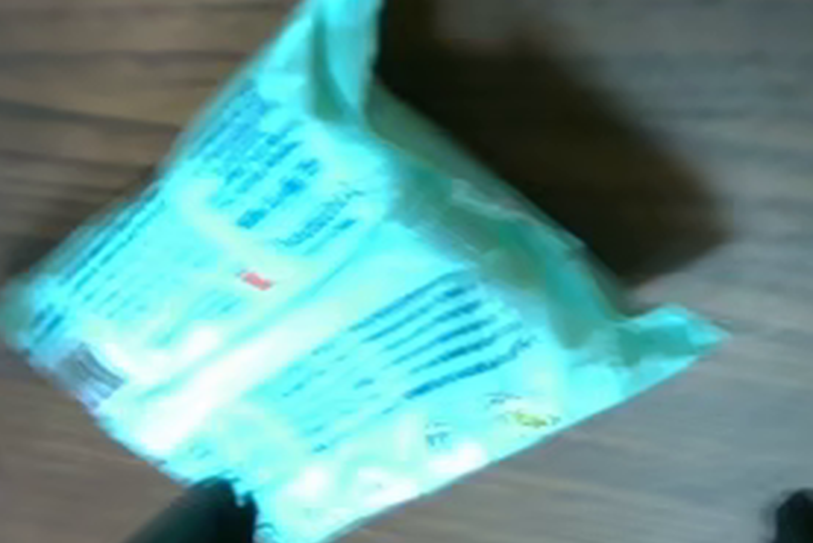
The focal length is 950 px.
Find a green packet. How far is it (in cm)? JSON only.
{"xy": [327, 324], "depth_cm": 14.8}
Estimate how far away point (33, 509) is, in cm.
25.4
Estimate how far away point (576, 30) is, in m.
0.137
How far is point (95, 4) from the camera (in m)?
0.155
